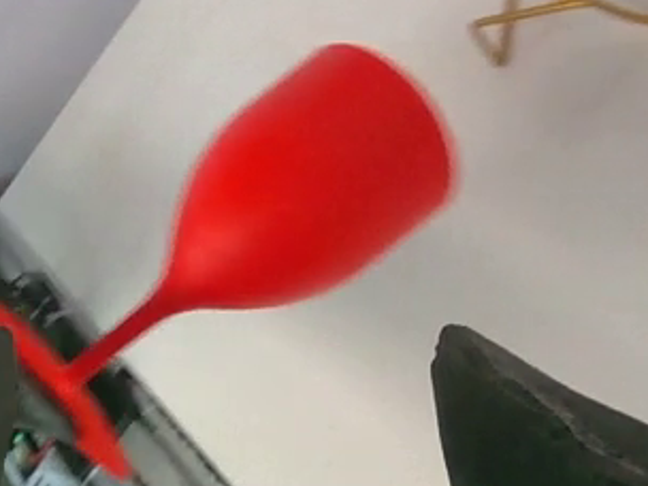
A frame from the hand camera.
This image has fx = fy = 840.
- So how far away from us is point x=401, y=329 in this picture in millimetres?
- about 492 mm
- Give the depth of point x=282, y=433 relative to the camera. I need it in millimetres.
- about 506 mm
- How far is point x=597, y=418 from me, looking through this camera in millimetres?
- about 103 mm
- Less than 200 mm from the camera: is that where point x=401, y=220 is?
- no
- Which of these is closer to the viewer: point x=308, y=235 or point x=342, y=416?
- point x=308, y=235
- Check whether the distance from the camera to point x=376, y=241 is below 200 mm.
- no
